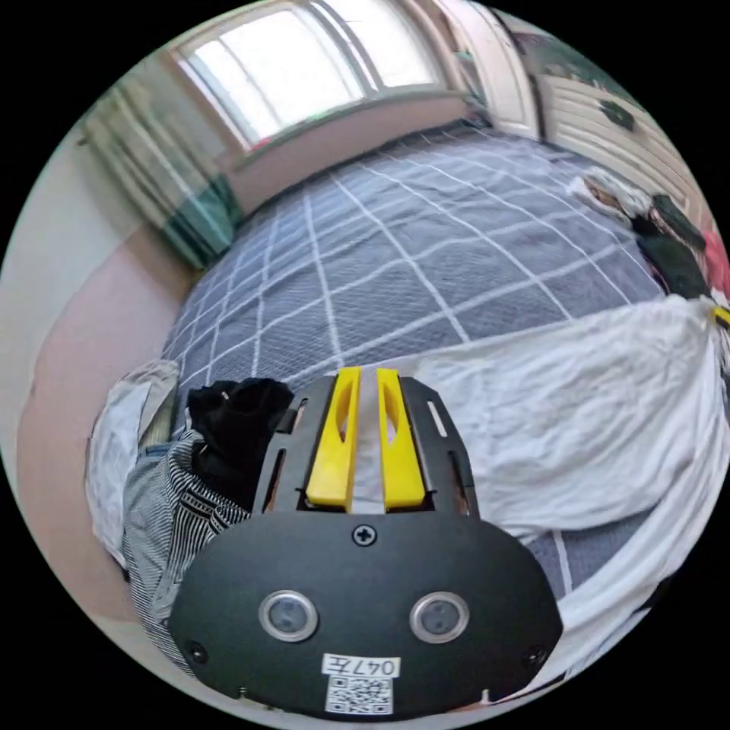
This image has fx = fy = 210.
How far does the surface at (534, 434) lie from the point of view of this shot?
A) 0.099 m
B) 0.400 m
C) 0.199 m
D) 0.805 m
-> C)
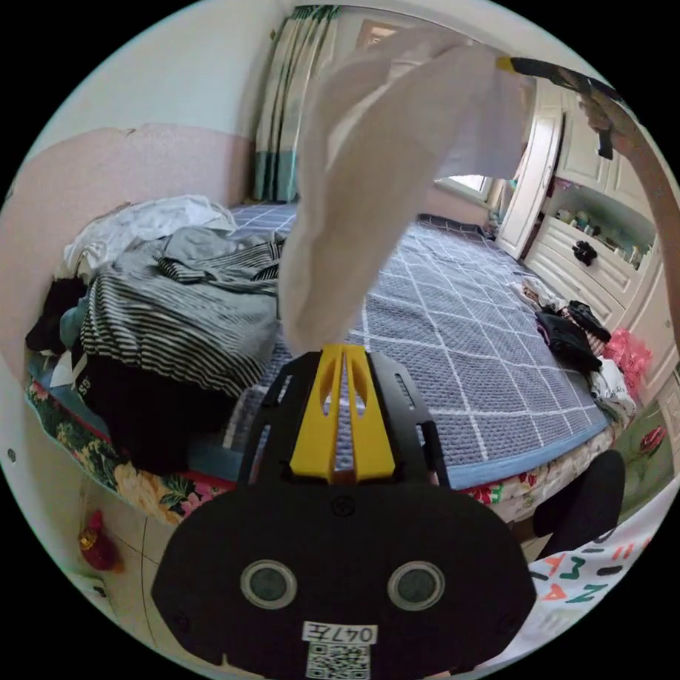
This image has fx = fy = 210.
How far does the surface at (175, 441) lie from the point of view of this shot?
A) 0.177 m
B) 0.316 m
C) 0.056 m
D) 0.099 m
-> A)
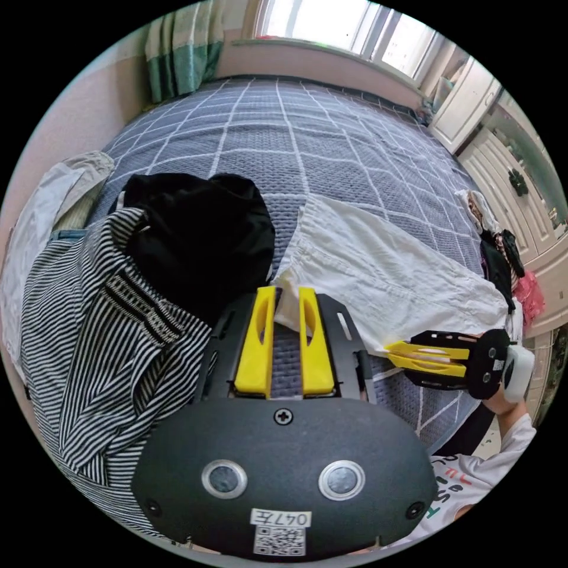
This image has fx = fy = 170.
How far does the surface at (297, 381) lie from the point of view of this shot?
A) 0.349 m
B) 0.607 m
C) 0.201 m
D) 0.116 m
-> C)
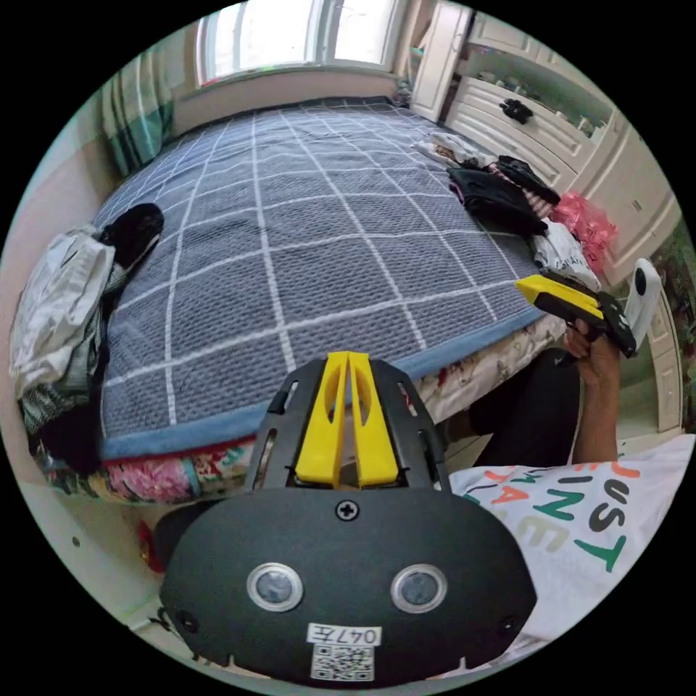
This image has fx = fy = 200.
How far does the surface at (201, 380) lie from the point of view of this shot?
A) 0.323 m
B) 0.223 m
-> B)
